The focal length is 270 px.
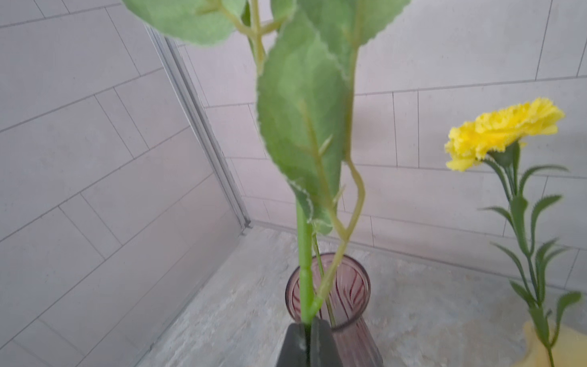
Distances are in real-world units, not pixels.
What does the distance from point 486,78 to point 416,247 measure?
1.119 feet

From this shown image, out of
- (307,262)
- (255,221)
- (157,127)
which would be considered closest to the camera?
(307,262)

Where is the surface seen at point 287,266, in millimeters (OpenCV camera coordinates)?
(-12, 185, 654)

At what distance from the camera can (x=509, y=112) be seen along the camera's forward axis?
0.602 ft

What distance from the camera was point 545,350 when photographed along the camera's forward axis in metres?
0.202

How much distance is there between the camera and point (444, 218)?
48.9 centimetres

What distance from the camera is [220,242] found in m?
0.800

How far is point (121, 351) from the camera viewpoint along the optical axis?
2.027 ft

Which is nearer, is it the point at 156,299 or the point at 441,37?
the point at 441,37

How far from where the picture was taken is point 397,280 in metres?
0.539

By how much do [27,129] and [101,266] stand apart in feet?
0.896

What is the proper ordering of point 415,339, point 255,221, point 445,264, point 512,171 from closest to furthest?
point 512,171 → point 415,339 → point 445,264 → point 255,221

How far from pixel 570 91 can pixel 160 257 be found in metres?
0.799

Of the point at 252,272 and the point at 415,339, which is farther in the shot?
the point at 252,272

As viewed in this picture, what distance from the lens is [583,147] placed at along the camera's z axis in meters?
0.322

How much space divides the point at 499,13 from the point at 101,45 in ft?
2.161

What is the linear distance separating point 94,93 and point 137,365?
510 mm

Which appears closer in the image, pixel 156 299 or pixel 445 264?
pixel 445 264

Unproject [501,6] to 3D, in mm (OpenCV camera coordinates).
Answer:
(240, -190, 289)

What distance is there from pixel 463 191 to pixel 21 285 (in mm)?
762

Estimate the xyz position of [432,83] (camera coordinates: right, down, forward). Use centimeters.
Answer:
(20.1, -13.4, 37.3)

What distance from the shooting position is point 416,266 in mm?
548

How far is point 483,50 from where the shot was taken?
1.051ft
